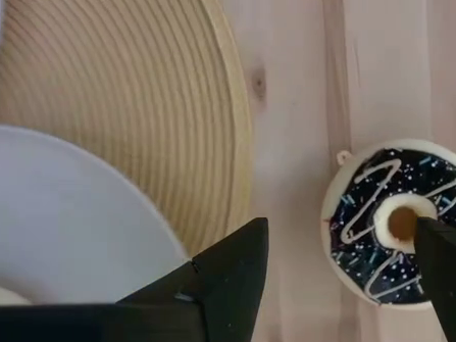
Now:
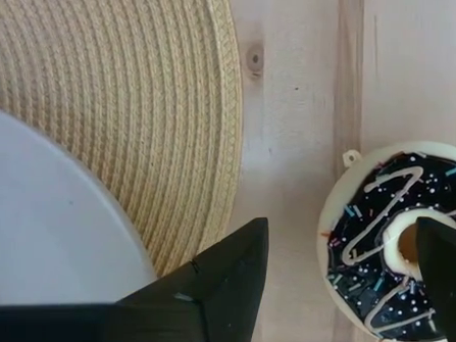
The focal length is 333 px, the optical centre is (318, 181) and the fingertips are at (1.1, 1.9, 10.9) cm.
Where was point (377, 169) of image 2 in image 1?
[365, 164]
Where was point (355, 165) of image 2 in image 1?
[347, 163]
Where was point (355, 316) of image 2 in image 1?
[356, 286]
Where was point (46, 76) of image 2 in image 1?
[88, 110]
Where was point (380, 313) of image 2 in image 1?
[376, 282]
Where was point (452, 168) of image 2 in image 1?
[424, 158]
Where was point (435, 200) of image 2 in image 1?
[413, 185]
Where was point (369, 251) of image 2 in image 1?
[363, 231]
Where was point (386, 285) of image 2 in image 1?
[379, 258]
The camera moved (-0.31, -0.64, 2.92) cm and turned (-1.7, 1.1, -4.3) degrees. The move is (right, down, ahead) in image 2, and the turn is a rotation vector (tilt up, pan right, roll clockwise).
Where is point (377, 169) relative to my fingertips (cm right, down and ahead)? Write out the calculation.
Match in image 1: (365, 164)
Lens distortion: small
Without the rotation = (365, 164) rotated by (1.7, -1.1, 4.3) degrees = (360, 157)
Shift in x = 360 - 377 = -17 px
Pixels from centre = 360 - 318 = 42 px
Depth = (focal length × move right - pixels from centre × move ahead) / shift = (333 × (-0.31) - 42 × 2.92) / (-17) = (-103.23 - 122.64) / (-17) = -225.87 / (-17) = 13.3 cm
Right of the camera = (x - centre x) × depth / focal length = (377 - 318) × 13.3 / 333 = 2.4 cm
Down from the camera = (y - centre y) × depth / focal length = (169 - 181) × 13.3 / 333 = -0.5 cm
From the fingertips = (right, down, depth) - fingertips = (2.4, -0.5, 13.3) - (1.1, 1.9, 10.9) = (1.3, -2.4, 2.4) cm
Between the fingers? no
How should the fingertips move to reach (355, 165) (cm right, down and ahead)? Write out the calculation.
Match in image 1: (347, 163)
Lens distortion: small
Without the rotation = (347, 163) rotated by (1.7, -1.1, 4.3) degrees = (342, 155)
Shift in x = 342 - 355 = -13 px
Pixels from centre = 342 - 318 = 24 px
Depth = (focal length × move right - pixels from centre × move ahead) / shift = (333 × (-0.31) - 24 × 2.92) / (-13) = (-103.23 - 70.08) / (-13) = -173.31 / (-13) = 13.3 cm
Right of the camera = (x - centre x) × depth / focal length = (355 - 318) × 13.3 / 333 = 1.5 cm
Down from the camera = (y - centre y) × depth / focal length = (165 - 181) × 13.3 / 333 = -0.6 cm
From the fingertips = (right, down, depth) - fingertips = (1.5, -0.6, 13.3) - (1.1, 1.9, 10.9) = (0.4, -2.5, 2.4) cm
Between the fingers? no
